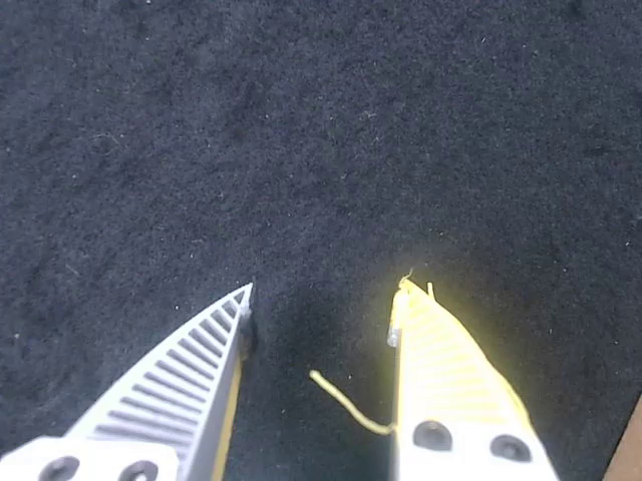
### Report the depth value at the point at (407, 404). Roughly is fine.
87 mm

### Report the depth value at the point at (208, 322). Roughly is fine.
104 mm

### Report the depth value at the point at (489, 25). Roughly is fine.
183 mm

